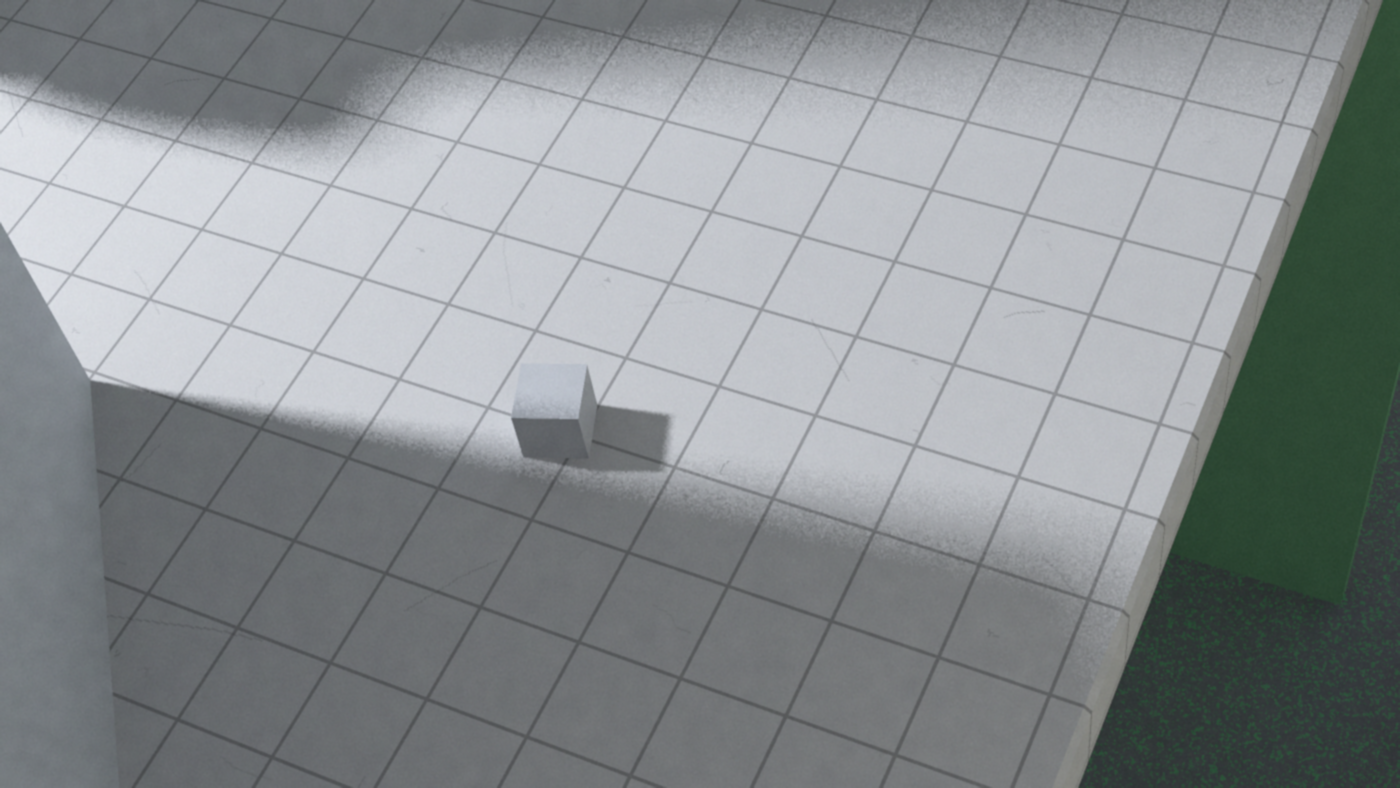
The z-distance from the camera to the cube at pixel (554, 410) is 579mm.
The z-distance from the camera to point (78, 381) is 614mm.
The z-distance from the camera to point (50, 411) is 574mm.
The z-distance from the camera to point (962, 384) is 592mm.
